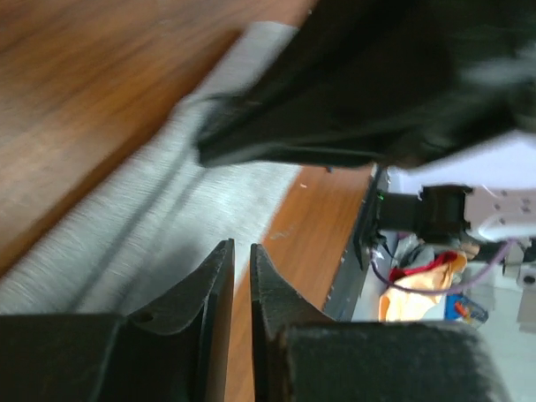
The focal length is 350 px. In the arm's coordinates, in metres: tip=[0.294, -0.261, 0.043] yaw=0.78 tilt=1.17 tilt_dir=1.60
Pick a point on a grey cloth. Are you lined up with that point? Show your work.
Grey cloth: at (176, 207)
Where the gripper would land if lowered straight down: (205, 243)
Gap right in the image ≈ -0.016 m
Gap up in the image ≈ 0.019 m
Image right, in the arm's axes = (cos(yaw), sin(yaw)) = (cos(0.78), sin(0.78)) = (0.711, 0.703)
Image up, in the arm's axes = (-sin(yaw), cos(yaw)) = (-0.703, 0.711)
Move = gap right · image right + gap up · image up = -0.016 · (0.711, 0.703) + 0.019 · (-0.703, 0.711) = (-0.025, 0.002) m
Goal = tip + move = (0.294, -0.261) + (-0.025, 0.002) = (0.269, -0.259) m
Length of the move = √((-0.025)² + 0.002²) = 0.025 m
Lined up (within 0.02 m)? 0.025 ≥ 0.02, so no
